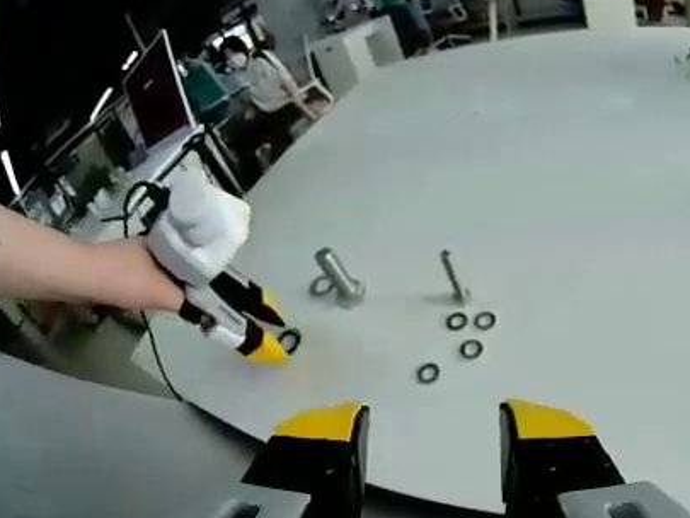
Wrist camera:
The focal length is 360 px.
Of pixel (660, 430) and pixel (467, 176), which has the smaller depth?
pixel (660, 430)

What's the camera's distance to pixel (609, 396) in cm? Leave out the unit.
18.3

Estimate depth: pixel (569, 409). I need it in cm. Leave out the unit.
19.4

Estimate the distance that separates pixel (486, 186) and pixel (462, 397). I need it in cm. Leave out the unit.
26.6

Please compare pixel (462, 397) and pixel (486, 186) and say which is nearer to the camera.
pixel (462, 397)

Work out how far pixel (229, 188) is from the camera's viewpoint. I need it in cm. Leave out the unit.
97.0

